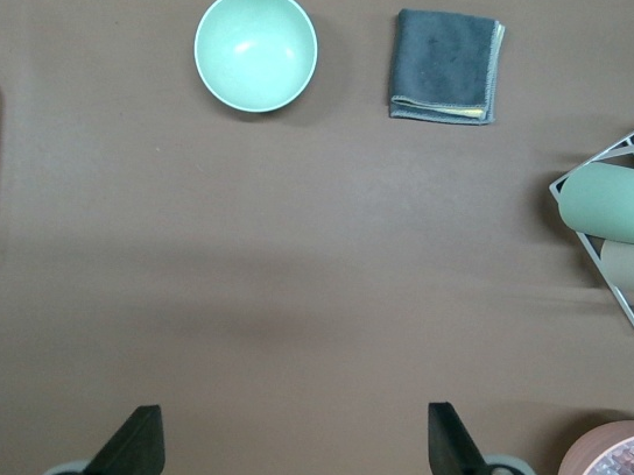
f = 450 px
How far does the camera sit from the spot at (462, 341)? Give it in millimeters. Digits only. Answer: 558
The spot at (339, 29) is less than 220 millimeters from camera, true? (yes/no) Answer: No
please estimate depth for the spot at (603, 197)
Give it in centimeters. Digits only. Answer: 43.3
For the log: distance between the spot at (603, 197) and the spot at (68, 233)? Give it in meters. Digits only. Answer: 0.610
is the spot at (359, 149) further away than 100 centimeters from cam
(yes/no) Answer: No
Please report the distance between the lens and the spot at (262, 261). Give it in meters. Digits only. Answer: 0.563
